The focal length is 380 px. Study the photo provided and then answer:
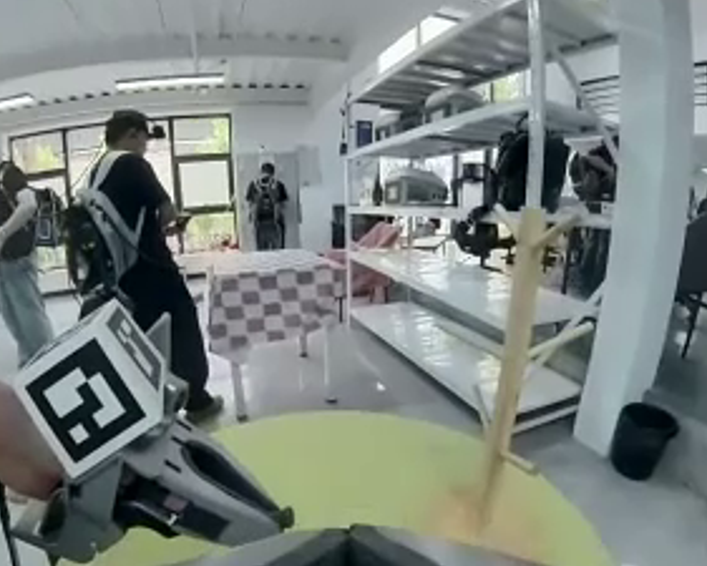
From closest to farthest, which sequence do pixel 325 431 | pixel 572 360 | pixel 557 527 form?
pixel 557 527
pixel 325 431
pixel 572 360

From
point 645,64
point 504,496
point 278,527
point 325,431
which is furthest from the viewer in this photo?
point 645,64

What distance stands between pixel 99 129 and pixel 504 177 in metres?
5.46

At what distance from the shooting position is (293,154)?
5.24 metres

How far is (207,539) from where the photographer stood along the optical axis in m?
0.21

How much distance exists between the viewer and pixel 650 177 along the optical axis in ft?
3.94

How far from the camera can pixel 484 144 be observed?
2163 mm

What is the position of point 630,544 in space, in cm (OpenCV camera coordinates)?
(99.2, 89.6, 96.9)

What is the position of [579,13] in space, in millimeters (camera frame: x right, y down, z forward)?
(876, -1095, 1244)

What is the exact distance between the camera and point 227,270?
178.6 centimetres

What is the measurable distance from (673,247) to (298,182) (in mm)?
4755

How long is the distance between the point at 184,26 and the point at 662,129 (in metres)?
3.75

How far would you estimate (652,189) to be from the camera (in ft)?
3.93

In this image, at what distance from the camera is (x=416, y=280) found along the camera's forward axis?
218.9cm

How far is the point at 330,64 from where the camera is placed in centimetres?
442.8

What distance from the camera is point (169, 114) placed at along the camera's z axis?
4.76m

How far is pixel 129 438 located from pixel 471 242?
11.284ft

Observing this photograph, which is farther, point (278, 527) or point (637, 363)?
point (637, 363)

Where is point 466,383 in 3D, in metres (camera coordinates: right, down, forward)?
(0.606, 0.528, 1.925)

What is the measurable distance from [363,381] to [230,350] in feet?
2.97

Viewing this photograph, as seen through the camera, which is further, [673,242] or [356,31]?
[356,31]

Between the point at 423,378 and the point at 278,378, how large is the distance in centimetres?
92.3

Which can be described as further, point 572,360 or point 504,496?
point 572,360
